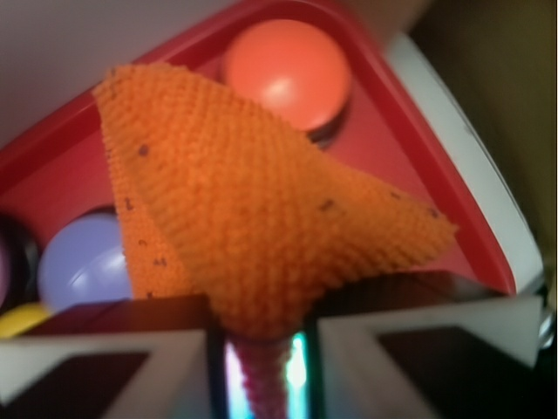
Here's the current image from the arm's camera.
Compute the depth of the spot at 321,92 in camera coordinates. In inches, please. About 6.7 inches
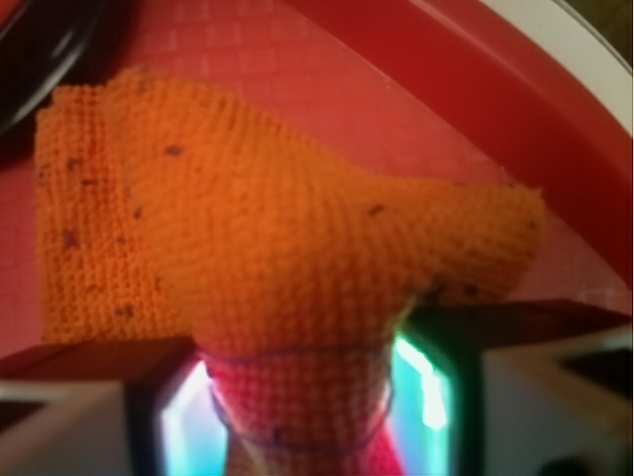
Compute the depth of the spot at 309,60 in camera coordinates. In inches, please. About 3.4 inches
